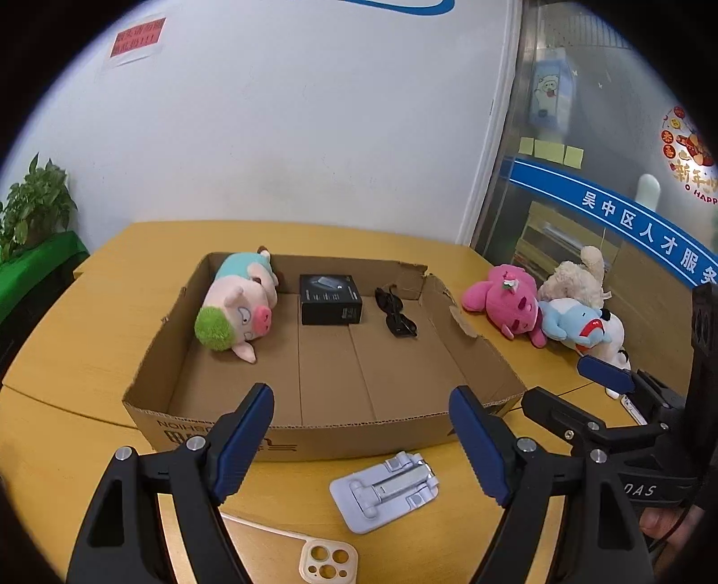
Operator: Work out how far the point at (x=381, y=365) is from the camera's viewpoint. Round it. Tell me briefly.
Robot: Seen from the camera, the point at (x=381, y=365) lies at a depth of 0.40 metres.
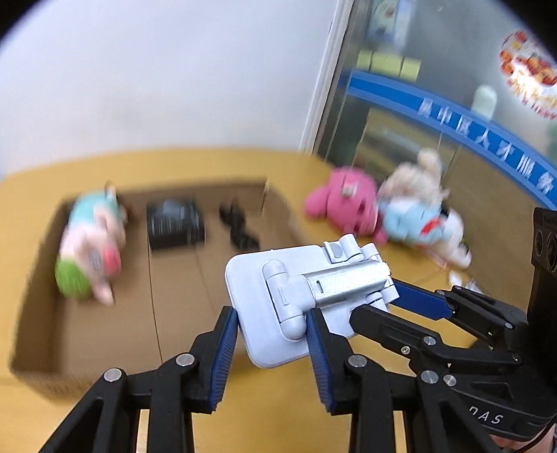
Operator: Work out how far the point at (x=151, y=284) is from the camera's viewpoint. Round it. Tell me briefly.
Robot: Seen from the camera, the point at (x=151, y=284) lies at a depth of 0.33 metres.
